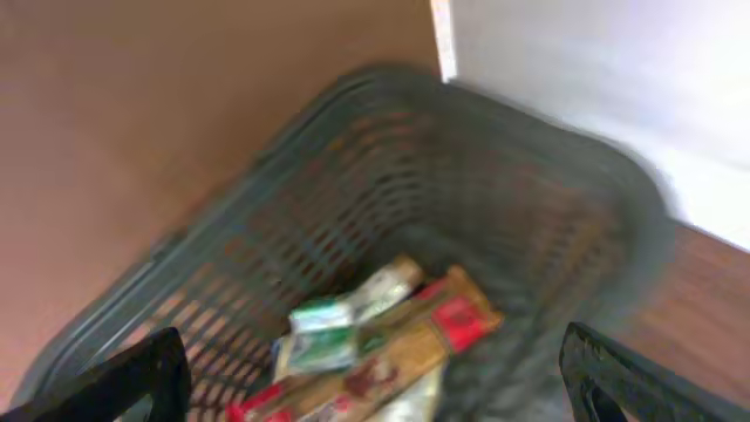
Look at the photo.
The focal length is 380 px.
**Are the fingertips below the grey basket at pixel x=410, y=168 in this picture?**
Yes.

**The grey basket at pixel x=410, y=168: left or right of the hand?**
Right.

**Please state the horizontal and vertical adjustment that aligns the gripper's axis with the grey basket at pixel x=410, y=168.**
3.9 cm to the right, 7.2 cm down.

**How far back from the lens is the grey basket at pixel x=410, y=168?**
About 42.7 cm.

